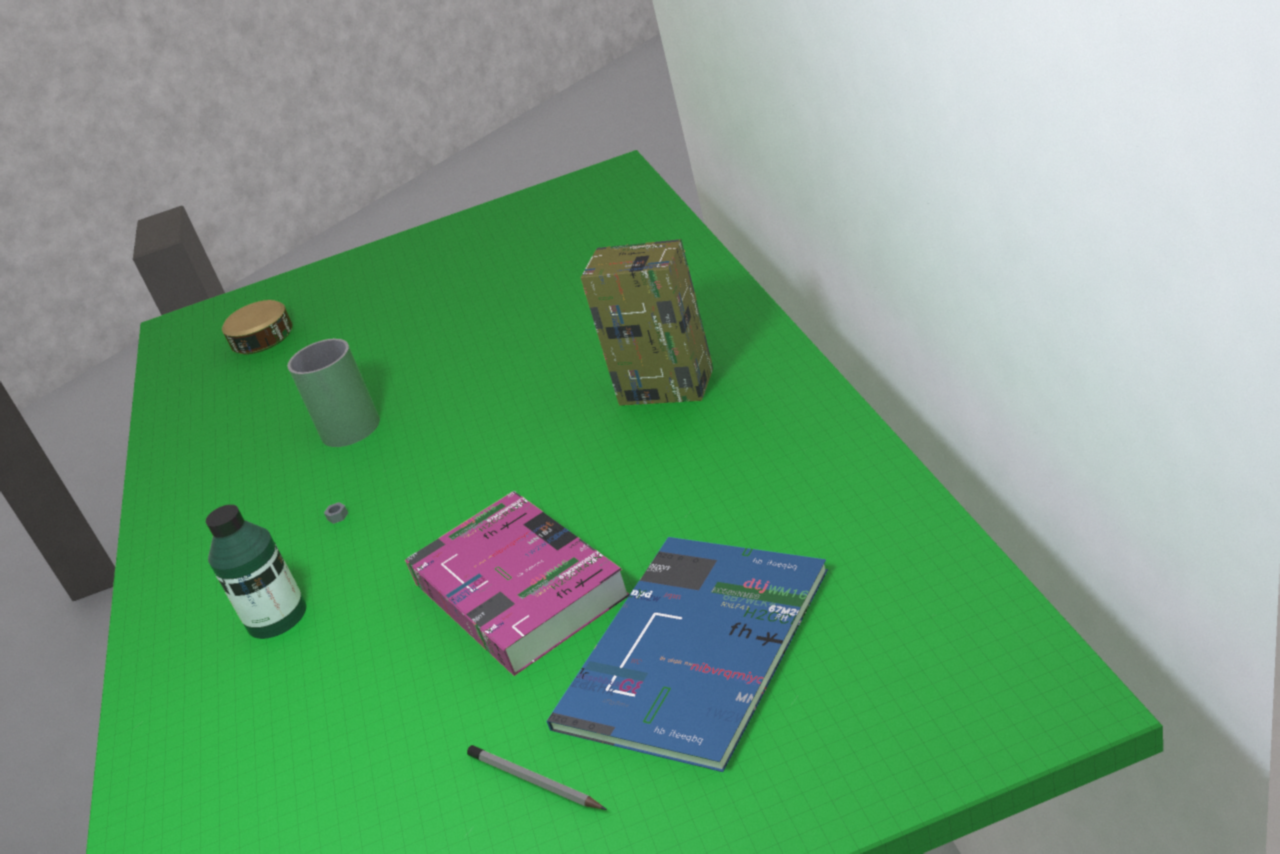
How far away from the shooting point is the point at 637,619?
105.6cm

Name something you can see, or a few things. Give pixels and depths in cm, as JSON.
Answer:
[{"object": "nut", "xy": [336, 513], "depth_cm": 129.5}, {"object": "box", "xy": [648, 322], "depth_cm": 127.8}]

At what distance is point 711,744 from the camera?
92.9 centimetres

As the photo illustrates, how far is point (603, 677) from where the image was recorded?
39.80 inches

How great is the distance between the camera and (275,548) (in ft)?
3.792

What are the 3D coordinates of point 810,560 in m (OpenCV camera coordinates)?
(0.141, 0.110, 1.065)

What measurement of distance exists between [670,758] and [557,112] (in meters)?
4.255

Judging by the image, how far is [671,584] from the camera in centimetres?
108.2

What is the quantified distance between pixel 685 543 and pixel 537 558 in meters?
0.130

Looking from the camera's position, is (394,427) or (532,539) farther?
(394,427)

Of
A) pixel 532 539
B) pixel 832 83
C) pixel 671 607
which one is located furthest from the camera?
pixel 832 83

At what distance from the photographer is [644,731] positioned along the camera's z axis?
95.4 cm

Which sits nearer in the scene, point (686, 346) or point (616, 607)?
point (616, 607)

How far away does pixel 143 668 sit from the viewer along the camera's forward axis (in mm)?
1180

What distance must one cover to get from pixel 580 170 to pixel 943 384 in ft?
2.708

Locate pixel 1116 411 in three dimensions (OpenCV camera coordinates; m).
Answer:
(0.347, -0.011, 0.936)

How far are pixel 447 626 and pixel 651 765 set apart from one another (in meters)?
0.265

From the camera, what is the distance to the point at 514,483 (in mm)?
1281
